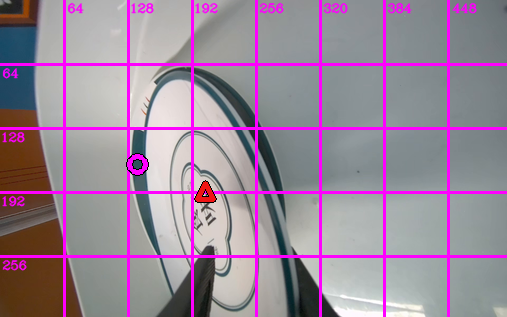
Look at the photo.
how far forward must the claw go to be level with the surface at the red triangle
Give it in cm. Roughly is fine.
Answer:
5
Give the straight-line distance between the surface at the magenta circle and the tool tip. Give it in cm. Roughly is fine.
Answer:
17
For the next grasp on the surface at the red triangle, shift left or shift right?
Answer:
left
